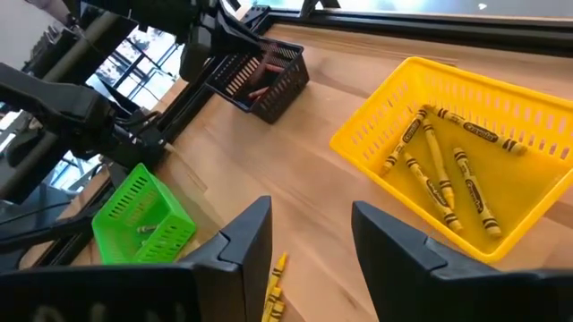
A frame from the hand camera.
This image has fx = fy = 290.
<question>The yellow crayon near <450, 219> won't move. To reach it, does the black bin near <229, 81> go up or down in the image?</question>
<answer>down</answer>
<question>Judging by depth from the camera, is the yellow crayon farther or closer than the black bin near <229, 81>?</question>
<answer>closer</answer>
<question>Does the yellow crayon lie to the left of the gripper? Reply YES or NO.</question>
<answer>NO</answer>
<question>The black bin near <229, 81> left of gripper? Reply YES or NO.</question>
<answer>YES</answer>
